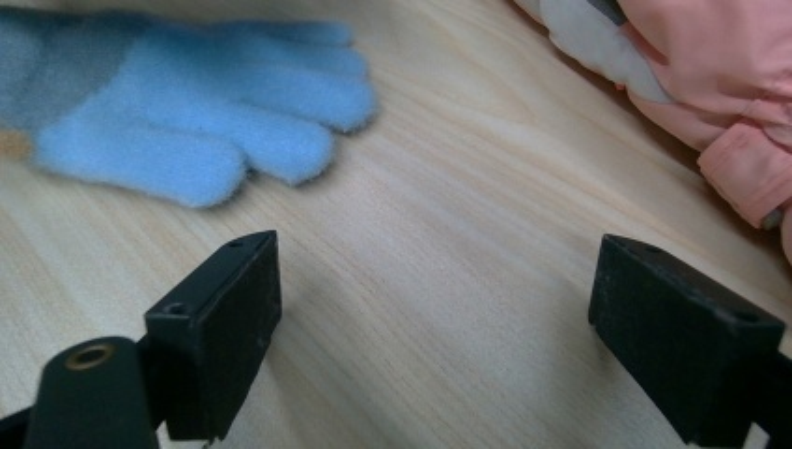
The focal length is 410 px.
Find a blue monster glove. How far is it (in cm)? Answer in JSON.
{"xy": [157, 105], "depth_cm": 12.3}
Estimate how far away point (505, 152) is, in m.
0.129
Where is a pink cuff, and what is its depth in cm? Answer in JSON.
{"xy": [744, 163], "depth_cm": 9.9}
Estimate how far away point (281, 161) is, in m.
0.116
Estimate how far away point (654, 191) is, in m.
0.121
